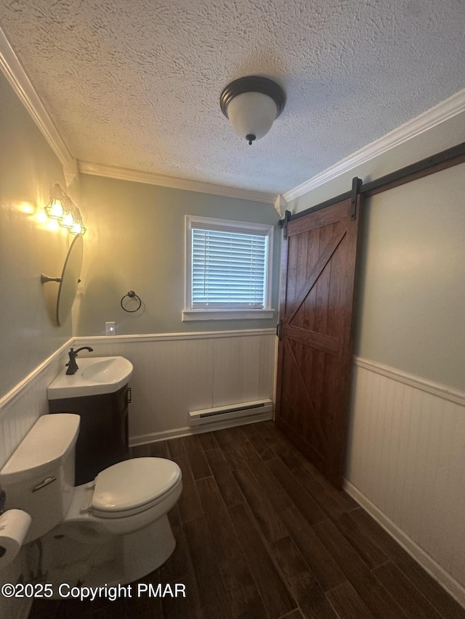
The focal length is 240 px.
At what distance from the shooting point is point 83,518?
42.2 inches

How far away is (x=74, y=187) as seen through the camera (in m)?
1.80

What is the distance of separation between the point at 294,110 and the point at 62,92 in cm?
116

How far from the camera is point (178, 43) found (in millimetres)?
910

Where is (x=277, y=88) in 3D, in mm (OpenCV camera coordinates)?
(203, -1005, 1081)

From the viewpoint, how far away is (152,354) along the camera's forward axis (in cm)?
219

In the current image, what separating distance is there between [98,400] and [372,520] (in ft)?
6.26

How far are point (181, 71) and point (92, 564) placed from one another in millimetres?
2353

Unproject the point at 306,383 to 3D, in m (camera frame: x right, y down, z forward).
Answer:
(0.66, 0.66, 2.11)

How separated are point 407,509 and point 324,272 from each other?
157 centimetres

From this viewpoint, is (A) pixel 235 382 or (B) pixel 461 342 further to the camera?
(A) pixel 235 382

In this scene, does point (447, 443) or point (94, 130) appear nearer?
point (447, 443)

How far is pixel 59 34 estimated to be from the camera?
88cm

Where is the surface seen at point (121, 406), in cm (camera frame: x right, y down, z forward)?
(-77, 68, 166)

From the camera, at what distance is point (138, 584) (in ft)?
3.77

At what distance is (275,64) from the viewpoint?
989mm

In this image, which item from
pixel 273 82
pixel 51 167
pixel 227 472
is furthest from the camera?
pixel 227 472

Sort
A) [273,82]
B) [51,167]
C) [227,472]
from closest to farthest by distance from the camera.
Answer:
[273,82] → [51,167] → [227,472]

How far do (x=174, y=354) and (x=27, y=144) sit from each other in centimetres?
172

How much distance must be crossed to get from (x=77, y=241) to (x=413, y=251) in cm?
213

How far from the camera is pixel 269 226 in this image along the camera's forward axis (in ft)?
8.23

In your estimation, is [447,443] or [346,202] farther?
[346,202]

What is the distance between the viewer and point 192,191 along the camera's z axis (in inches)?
86.8
